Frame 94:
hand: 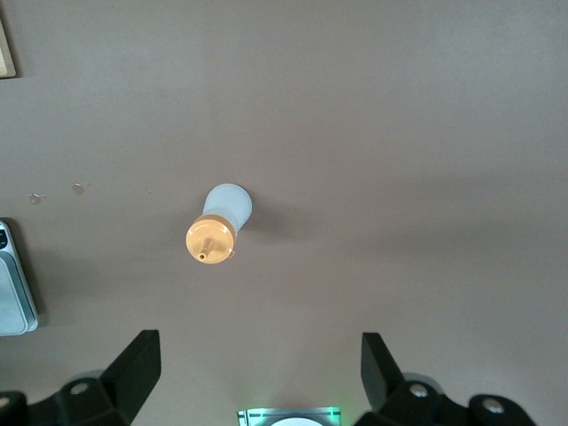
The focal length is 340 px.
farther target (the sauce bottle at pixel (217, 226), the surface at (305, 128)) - The surface at (305, 128)
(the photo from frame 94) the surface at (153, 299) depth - 58.3 cm
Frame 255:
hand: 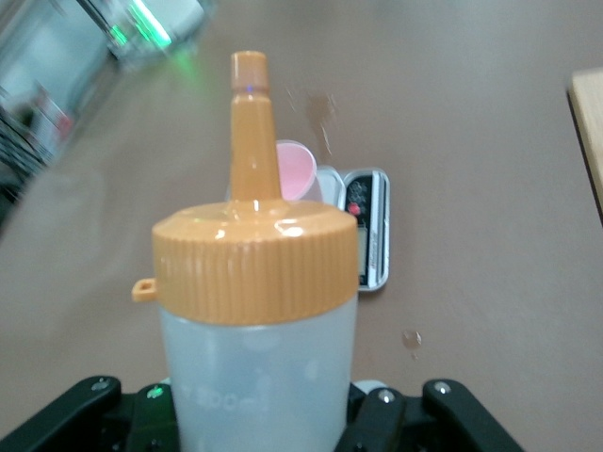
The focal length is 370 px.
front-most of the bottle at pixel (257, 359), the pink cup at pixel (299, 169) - The bottle
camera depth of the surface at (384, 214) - 40.1 cm
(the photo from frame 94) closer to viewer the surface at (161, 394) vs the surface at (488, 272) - The surface at (488, 272)
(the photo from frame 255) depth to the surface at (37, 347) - 49.8 cm
